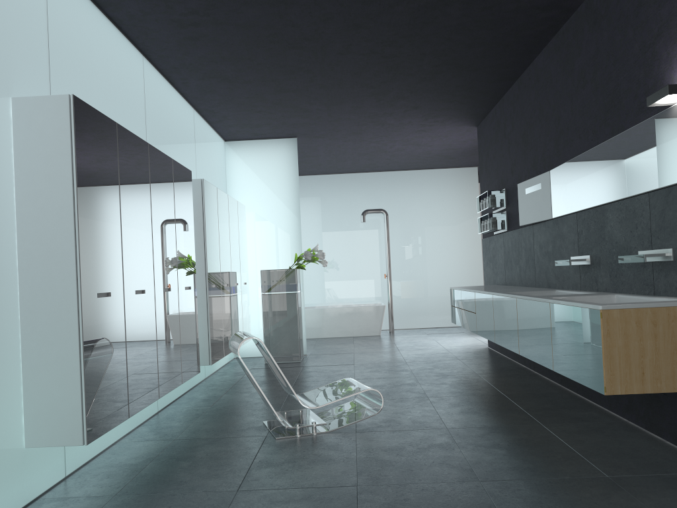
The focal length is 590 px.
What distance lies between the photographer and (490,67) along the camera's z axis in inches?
280

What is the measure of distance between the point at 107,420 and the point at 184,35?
3.79 meters

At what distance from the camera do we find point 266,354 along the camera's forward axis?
16.6 feet

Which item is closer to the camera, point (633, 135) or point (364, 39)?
point (633, 135)

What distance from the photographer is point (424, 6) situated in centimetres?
541

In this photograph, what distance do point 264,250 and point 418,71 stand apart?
4310 mm

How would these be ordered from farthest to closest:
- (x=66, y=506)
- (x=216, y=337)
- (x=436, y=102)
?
(x=436, y=102) > (x=216, y=337) > (x=66, y=506)

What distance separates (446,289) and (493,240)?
476cm

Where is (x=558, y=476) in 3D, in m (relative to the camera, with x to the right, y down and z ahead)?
(1.41, 1.34, 3.74)

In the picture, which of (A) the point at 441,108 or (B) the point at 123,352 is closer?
(B) the point at 123,352

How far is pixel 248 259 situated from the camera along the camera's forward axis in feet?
33.4

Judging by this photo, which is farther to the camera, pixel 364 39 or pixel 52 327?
pixel 364 39

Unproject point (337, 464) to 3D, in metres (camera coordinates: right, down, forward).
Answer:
(-0.01, 1.41, 4.18)

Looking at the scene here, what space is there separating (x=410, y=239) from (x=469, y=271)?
158 cm

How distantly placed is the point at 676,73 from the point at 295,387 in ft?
16.8

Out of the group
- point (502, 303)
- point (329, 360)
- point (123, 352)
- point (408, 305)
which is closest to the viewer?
point (123, 352)

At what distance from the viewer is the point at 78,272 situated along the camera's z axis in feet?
12.1

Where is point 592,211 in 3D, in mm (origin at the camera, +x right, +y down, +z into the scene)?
(2356, -515, 5447)

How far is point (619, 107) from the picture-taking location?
4856 mm

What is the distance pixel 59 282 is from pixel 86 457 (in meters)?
1.60

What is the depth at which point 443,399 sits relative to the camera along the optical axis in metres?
6.12

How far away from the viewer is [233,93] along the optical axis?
302 inches

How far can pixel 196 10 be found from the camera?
528 cm
